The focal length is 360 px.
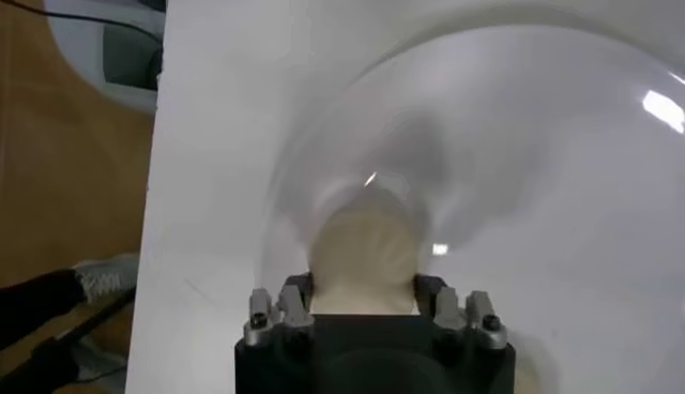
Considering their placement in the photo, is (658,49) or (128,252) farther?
(128,252)

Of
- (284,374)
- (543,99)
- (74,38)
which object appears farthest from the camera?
(74,38)

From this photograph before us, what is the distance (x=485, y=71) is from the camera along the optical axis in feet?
0.691

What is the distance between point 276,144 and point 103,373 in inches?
46.18

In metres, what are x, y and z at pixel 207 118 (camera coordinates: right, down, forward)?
(-0.099, -0.059, 0.252)

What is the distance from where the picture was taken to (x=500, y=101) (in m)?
0.217

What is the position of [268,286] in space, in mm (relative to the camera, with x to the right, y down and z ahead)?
(-53, 57, 239)

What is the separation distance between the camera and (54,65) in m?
1.059

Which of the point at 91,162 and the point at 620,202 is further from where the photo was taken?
the point at 91,162

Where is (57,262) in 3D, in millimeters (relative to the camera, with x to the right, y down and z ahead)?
(-930, 198, 1131)

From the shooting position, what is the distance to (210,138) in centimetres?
25.3

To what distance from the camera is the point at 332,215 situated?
0.236 m

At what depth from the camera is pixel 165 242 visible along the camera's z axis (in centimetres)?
26.3

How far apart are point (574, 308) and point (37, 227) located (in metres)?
1.446

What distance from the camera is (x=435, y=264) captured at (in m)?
0.242

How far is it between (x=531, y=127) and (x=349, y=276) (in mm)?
148

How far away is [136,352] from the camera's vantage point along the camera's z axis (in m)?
0.273

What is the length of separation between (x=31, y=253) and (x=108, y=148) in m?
0.448

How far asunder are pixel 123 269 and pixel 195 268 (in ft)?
3.113

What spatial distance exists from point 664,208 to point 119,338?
1.366 meters

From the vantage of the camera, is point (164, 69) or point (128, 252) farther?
point (128, 252)

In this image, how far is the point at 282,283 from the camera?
9.44 inches

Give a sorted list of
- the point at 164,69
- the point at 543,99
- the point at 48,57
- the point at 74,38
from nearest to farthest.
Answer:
the point at 543,99, the point at 164,69, the point at 74,38, the point at 48,57
